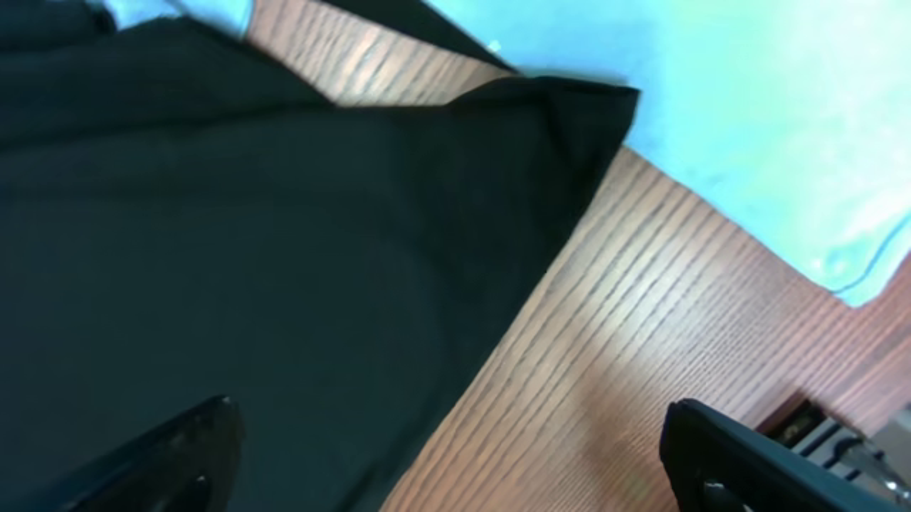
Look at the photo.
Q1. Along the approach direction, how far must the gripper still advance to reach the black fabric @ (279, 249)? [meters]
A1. 0.18

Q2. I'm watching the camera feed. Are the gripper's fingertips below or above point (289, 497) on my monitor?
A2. above

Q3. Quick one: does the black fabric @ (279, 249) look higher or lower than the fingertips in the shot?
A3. higher

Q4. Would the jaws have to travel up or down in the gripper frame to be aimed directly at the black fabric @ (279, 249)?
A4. down

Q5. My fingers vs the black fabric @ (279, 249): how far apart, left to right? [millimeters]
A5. 106 to the left

